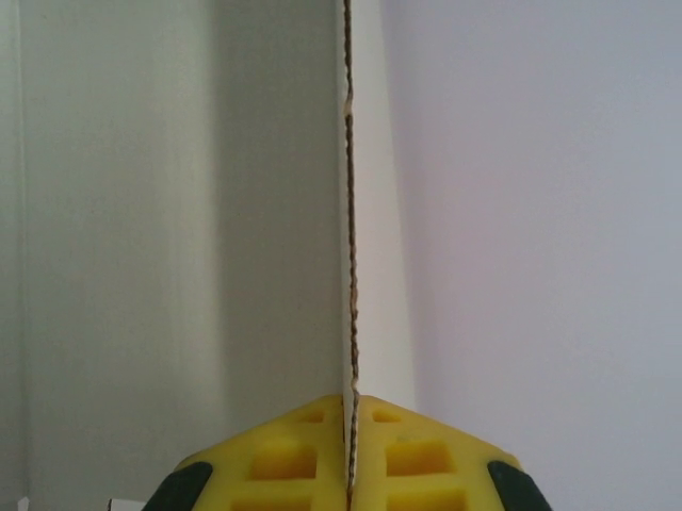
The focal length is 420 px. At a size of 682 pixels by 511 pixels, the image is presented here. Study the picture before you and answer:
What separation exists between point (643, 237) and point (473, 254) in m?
0.205

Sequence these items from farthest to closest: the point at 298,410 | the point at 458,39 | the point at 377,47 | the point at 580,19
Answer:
the point at 458,39 > the point at 580,19 > the point at 377,47 > the point at 298,410

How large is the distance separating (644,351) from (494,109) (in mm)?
369

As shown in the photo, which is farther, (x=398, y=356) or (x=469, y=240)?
(x=469, y=240)

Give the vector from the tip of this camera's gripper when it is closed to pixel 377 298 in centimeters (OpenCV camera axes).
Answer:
(3.3, 0.7, 31.7)

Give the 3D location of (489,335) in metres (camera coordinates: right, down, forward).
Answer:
(0.210, 0.116, 0.594)

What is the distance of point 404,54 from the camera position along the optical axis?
57.2cm

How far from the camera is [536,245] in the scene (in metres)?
0.564

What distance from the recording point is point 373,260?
1.337 ft

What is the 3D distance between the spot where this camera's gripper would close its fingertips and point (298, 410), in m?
0.016

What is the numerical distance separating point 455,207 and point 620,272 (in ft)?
0.741

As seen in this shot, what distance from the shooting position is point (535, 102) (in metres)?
0.559

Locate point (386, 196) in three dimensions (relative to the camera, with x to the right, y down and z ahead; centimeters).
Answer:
(4.7, -6.4, 45.7)

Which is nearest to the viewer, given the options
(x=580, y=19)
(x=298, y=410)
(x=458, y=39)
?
(x=298, y=410)

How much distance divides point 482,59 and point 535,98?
0.096 m

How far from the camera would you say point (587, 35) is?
529mm

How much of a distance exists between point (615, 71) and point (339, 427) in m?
0.616

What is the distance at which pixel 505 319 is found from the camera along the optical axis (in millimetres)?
584

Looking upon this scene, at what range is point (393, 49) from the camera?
0.530 meters

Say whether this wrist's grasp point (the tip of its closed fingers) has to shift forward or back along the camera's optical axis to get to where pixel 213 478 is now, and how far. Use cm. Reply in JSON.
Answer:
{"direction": "back", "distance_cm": 3.4}

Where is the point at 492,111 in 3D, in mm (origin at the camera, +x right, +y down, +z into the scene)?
(211, -203, 585)

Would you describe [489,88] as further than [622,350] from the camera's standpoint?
Yes

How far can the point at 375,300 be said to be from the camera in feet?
1.336

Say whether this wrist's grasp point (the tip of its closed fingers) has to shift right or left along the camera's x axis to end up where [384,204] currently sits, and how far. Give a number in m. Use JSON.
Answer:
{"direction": "right", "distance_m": 0.043}

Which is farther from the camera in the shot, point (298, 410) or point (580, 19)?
point (580, 19)

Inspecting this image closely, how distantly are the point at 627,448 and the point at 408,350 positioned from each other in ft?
0.998

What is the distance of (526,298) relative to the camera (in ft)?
1.870
